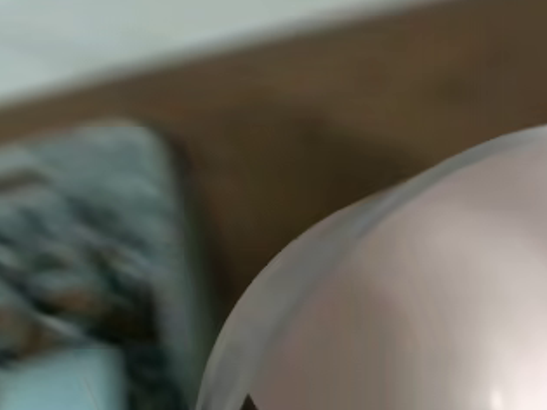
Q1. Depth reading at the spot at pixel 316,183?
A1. 40.1 cm.

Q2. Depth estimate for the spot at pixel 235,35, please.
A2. 46.9 cm.

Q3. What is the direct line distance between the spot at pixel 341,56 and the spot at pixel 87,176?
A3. 23.5 cm.

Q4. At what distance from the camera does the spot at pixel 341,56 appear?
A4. 46.2 cm.

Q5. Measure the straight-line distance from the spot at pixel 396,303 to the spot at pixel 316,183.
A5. 27.2 cm.

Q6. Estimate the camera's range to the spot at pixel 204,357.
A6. 25.4 cm.

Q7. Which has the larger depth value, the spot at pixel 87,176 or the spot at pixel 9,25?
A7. The spot at pixel 9,25.

